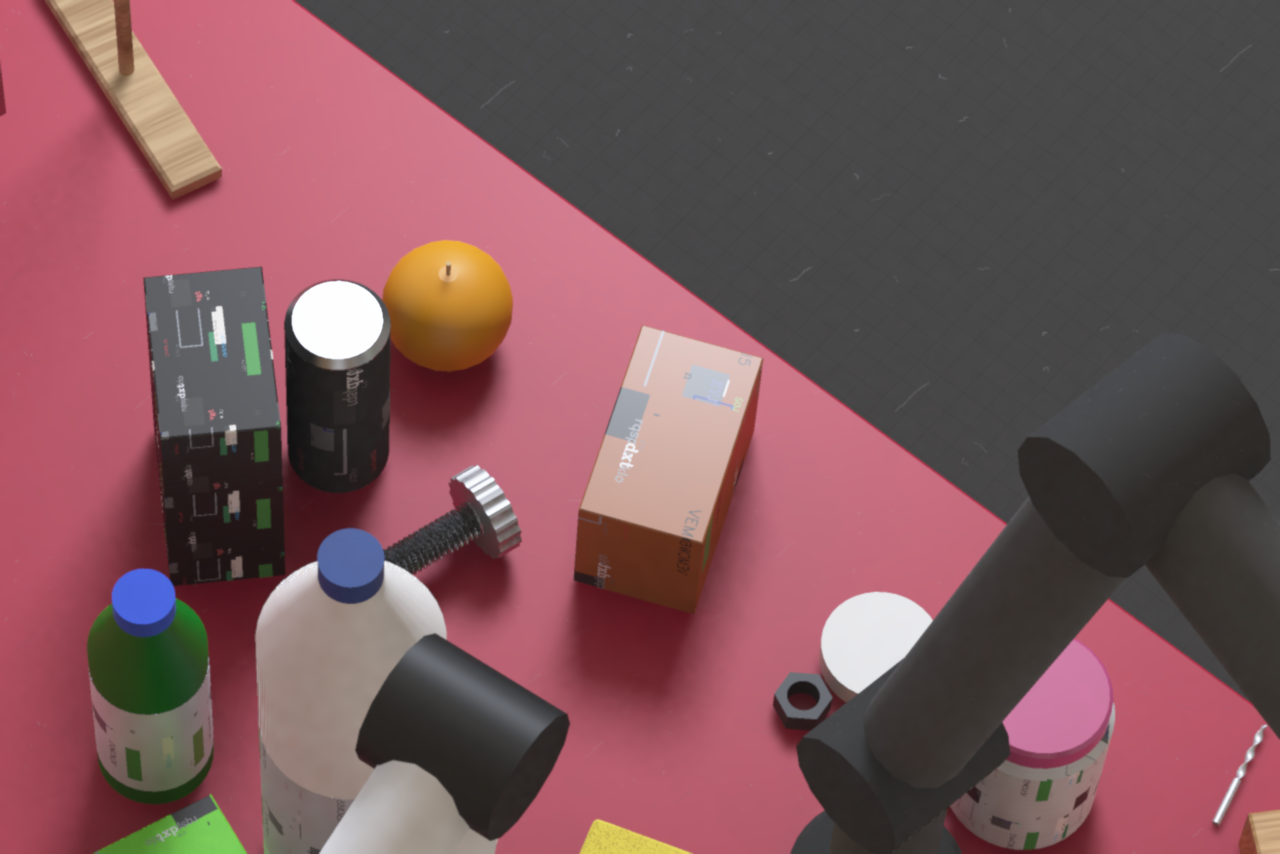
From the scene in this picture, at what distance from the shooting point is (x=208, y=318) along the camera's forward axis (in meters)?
2.557

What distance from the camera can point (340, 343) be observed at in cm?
257.5

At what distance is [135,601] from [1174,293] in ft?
3.950

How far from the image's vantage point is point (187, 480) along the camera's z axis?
256.1 centimetres

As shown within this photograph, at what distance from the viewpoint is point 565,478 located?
2696 mm

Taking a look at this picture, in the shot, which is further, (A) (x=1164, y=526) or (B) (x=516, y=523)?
(B) (x=516, y=523)

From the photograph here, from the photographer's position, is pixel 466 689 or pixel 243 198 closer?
pixel 466 689

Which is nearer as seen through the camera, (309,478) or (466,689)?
(466,689)

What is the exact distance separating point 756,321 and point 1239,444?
1.435 meters

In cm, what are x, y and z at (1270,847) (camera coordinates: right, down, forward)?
(31.3, 20.9, 256.7)

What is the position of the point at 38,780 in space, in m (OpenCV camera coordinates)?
(-0.302, 0.177, 2.595)

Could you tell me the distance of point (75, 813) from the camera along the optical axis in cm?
258.7

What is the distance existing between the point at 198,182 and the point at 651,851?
1.537 feet

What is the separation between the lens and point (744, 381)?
8.668 ft

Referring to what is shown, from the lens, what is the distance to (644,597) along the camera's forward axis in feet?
8.723

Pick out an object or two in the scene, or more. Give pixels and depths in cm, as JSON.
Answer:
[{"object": "nut", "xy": [807, 687], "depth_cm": 263.3}, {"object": "box", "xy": [216, 425], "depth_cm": 252.7}]

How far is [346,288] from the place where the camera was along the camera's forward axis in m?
2.591

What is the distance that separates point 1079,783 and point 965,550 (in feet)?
0.611
